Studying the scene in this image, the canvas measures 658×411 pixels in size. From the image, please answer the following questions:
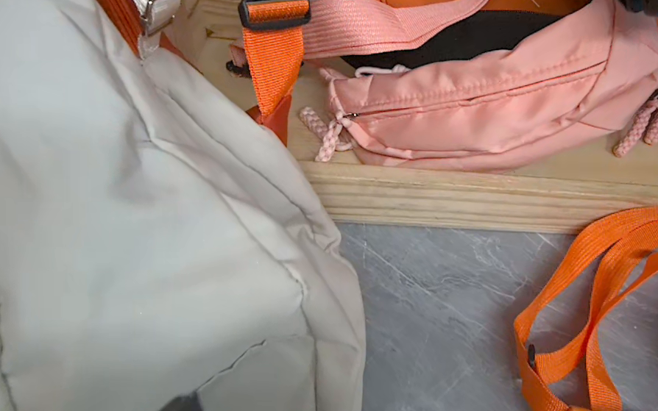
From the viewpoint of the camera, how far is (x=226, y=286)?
0.619 ft

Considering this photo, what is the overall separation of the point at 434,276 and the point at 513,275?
0.067 m

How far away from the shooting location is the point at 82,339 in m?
0.173

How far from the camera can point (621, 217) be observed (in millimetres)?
379

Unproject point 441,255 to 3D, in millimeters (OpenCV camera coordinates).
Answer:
(95, 38, 408)

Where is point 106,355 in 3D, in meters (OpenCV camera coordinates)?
(-0.063, 0.041, 0.175)

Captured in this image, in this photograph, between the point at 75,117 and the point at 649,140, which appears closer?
the point at 75,117

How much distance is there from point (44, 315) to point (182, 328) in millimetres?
37

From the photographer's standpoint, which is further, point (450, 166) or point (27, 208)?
point (450, 166)

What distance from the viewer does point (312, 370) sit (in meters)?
0.240

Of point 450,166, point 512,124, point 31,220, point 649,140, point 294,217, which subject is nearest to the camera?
point 31,220

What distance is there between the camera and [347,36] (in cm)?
35.9

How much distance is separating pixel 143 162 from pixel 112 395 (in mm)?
69

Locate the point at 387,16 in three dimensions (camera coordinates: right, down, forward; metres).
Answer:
(0.045, -0.134, 0.361)

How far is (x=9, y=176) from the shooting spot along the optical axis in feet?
0.568

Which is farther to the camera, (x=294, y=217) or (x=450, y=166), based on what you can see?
(x=450, y=166)

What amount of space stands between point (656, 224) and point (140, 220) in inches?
15.22

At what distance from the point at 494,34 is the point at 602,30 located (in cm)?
9.7

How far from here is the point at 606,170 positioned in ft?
1.488

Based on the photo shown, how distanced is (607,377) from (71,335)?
32.3 centimetres

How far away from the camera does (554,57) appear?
0.910 feet

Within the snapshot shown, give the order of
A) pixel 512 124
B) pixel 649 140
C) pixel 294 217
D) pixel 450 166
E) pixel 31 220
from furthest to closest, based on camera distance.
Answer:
pixel 649 140 → pixel 450 166 → pixel 294 217 → pixel 512 124 → pixel 31 220

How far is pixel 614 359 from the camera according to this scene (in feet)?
1.145
